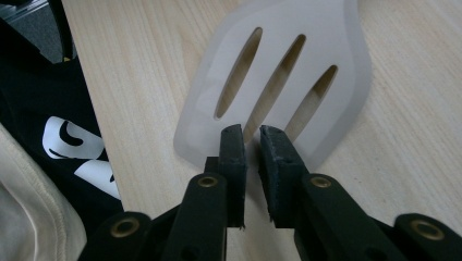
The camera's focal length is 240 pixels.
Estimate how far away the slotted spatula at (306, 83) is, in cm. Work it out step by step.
True span ≈ 9.1 cm
Edges: (193, 82), (369, 85)
Span in the image = √((369 - 193)² + (85 - 82)²) = 176 px
Depth = focal length · true span / span in the image = 240 · 9.1 / 176 = 12.4 cm
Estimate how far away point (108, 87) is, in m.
0.141
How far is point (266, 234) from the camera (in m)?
0.110
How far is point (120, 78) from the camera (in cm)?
14.1
